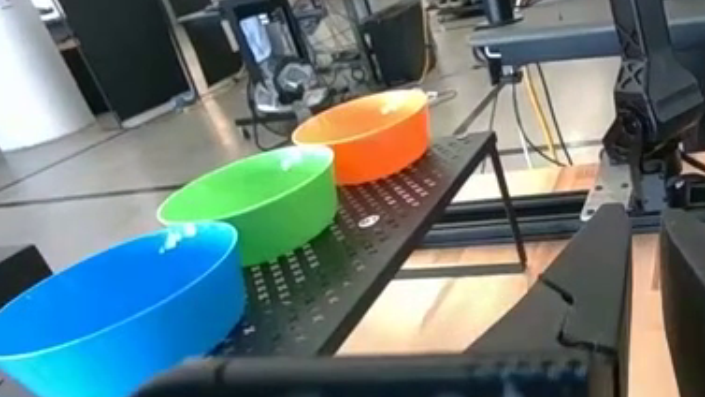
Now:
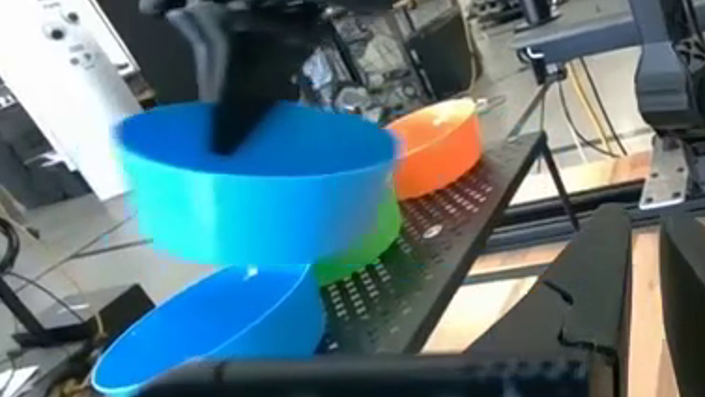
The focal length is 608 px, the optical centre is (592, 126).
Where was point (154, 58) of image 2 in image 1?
[83, 8]
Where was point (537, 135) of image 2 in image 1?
[487, 135]
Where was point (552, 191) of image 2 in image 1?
[494, 193]
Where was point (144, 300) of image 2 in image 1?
[40, 264]
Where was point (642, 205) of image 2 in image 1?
[583, 216]
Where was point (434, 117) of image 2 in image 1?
[383, 104]
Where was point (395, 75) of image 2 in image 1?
[345, 57]
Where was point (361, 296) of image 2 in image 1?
[286, 281]
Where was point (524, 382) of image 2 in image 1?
on the gripper
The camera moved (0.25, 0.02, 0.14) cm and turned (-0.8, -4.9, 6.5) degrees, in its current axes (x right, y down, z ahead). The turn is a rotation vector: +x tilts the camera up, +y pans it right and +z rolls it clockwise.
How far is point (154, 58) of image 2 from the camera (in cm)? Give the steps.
In image 1: (83, 8)
Lens distortion: too large to triangulate
Estimated depth ≈ 456.1 cm
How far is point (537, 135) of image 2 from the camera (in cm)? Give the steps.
In image 1: (487, 135)
Lens distortion: small
Without the rotation = (487, 135) rotated by (0.8, 4.9, -6.5) degrees = (541, 135)
Disparity in x = 541 - 537 = 4 px, too small to triangulate
Estimated depth ≈ 57.2 cm
